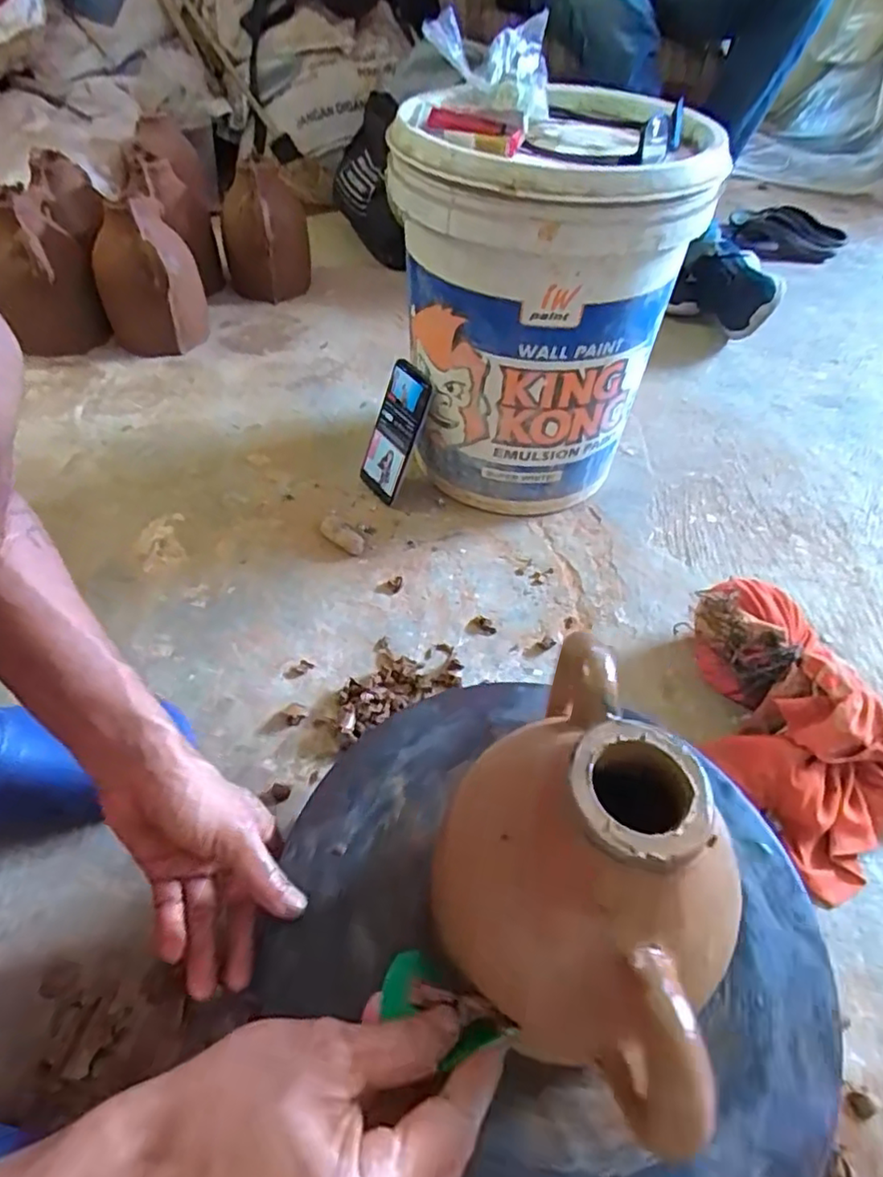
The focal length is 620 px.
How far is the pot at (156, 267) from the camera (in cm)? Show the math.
Edges: (124, 200), (171, 356)
True size across the view ~ 24.9 cm
Size in pixels = sqrt((171 - 124)**2 + (356 - 200)**2) = 163 px
Distance from the camera = focal length * true size / size in pixels = 620 * 24.9 / 163 = 94.7 cm
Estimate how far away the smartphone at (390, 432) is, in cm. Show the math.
Edges: (417, 369), (375, 495)
True size across the view ~ 16.2 cm
Size in pixels = sqrt((417 - 375)**2 + (495 - 369)**2) = 133 px
Distance from the camera = focal length * true size / size in pixels = 620 * 16.2 / 133 = 75.5 cm
